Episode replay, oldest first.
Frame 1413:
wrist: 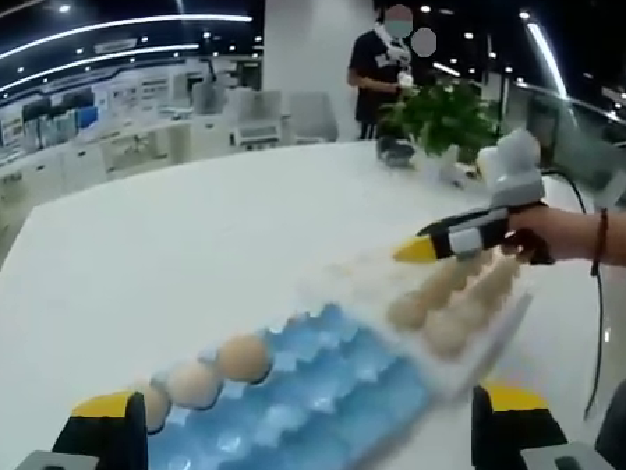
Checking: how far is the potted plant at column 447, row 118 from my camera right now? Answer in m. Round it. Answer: 0.8
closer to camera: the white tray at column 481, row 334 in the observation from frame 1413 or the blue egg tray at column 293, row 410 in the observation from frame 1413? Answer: blue egg tray
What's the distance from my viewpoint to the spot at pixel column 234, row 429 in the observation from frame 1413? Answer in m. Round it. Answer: 0.2
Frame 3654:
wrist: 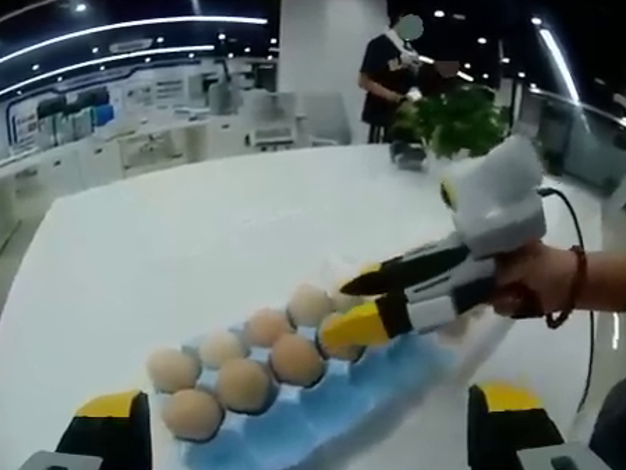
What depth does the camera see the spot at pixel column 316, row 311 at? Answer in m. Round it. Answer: 0.3
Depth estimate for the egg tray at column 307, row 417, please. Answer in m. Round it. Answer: 0.2
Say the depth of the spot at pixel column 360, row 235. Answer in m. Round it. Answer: 0.5
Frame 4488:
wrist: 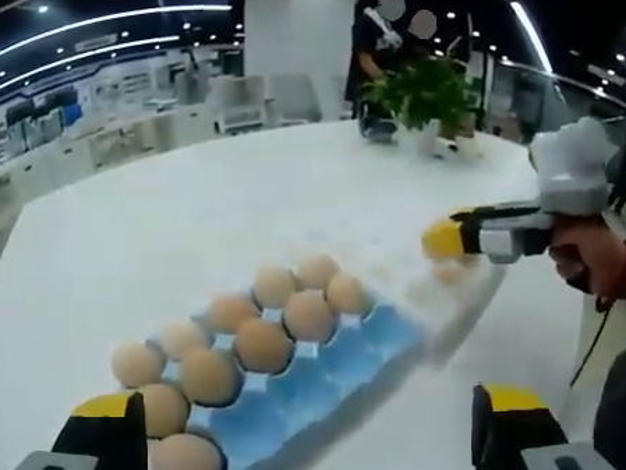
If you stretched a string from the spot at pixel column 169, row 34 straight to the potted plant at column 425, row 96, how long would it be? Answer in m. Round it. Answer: 6.2
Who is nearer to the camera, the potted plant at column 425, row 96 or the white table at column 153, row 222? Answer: white table
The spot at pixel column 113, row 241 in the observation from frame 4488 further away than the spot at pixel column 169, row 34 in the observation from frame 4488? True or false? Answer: False.
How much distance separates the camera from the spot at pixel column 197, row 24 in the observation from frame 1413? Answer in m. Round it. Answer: 4.4
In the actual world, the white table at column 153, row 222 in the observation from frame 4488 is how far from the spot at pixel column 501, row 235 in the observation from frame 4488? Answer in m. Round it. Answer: 0.5
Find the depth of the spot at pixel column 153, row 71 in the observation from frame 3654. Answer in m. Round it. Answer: 4.9
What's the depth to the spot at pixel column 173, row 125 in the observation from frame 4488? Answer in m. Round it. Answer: 2.3
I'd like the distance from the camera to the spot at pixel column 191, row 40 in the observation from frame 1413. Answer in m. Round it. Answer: 4.5
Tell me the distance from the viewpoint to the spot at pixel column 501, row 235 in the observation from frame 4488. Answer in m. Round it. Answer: 0.2
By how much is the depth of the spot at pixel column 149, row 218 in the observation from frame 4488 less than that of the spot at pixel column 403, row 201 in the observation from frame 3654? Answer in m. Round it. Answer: 0.2
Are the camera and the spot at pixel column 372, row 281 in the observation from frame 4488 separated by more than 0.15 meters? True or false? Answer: True.
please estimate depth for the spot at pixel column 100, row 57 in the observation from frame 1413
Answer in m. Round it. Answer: 3.9
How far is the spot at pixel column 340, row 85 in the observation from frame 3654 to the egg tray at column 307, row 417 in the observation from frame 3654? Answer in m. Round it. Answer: 3.5
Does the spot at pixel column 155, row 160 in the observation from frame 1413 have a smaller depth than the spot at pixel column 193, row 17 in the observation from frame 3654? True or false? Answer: True.
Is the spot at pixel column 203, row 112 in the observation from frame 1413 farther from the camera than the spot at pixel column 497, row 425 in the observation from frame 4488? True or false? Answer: True.
